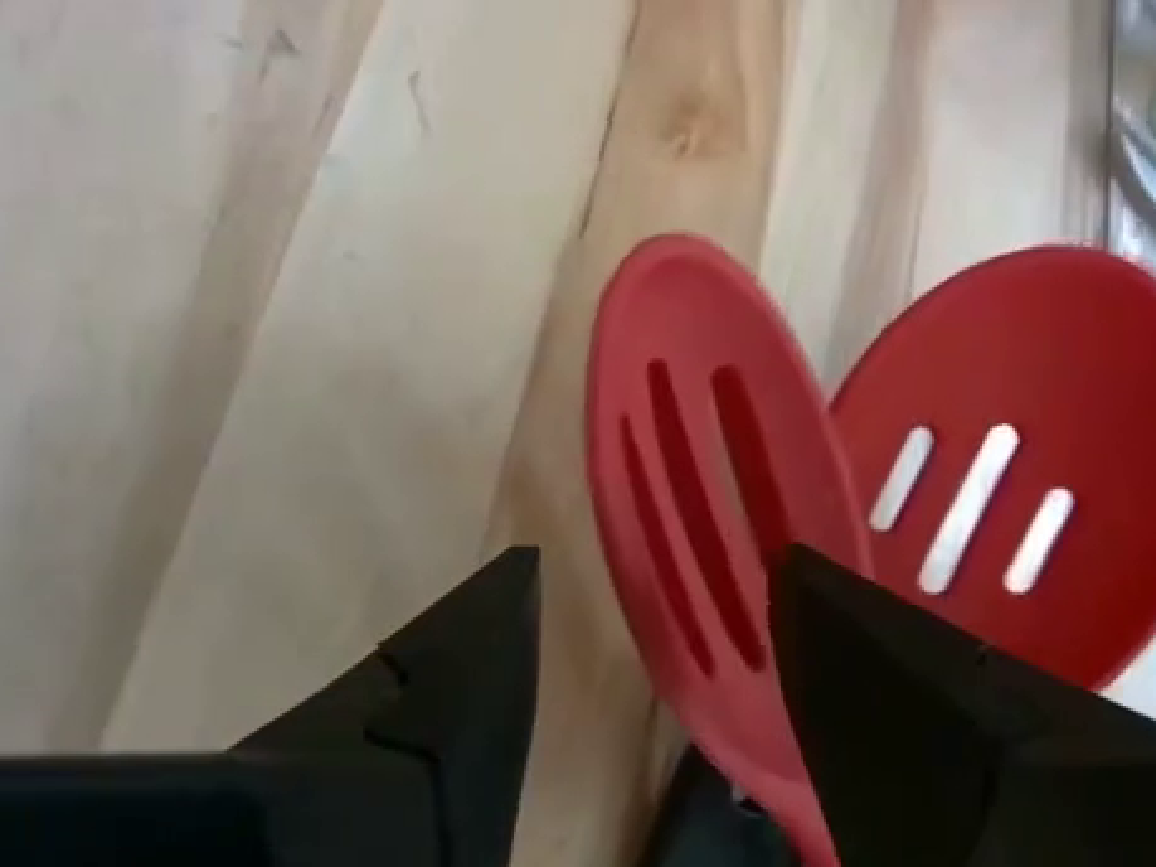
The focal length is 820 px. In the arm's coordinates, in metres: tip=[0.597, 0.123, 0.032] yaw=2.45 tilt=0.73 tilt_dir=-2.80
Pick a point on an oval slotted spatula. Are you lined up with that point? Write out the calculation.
Oval slotted spatula: at (693, 505)
Spot straight below the gripper: (660, 593)
Offset right in the picture ≈ 0.007 m
Offset up in the picture ≈ 0.014 m
Picture right, in the arm's axes = (cos(yaw), sin(yaw)) = (cos(2.45), sin(2.45)) = (-0.770, 0.638)
Picture up, in the arm's axes = (-sin(yaw), cos(yaw)) = (-0.638, -0.770)
Move = offset right * picture right + offset up * picture up = 0.007 * (-0.770, 0.638) + 0.014 * (-0.638, -0.770) = (-0.014, -0.006) m
Target = tip + move = (0.597, 0.123) + (-0.014, -0.006) = (0.583, 0.117) m
Distance to move = sqrt((-0.014)^2 + (-0.006)^2) = 0.015 m
Lined up (within 0.02 m)? 0.015 < 0.02, so yes
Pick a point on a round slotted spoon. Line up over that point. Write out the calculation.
Round slotted spoon: at (1031, 480)
Spot straight below the gripper: (660, 593)
Offset right in the picture ≈ 0.080 m
Offset up in the picture ≈ 0.024 m
Picture right, in the arm's axes = (cos(yaw), sin(yaw)) = (cos(2.45), sin(2.45)) = (-0.770, 0.638)
Picture up, in the arm's axes = (-sin(yaw), cos(yaw)) = (-0.638, -0.770)
Move = offset right * picture right + offset up * picture up = 0.080 * (-0.770, 0.638) + 0.024 * (-0.638, -0.770) = (-0.077, 0.033) m
Target = tip + move = (0.597, 0.123) + (-0.077, 0.033) = (0.520, 0.156) m
Distance to move = sqrt((-0.077)^2 + 0.033^2) = 0.084 m
Lined up before the move (within 0.02 m)? 0.084 >= 0.02, so no
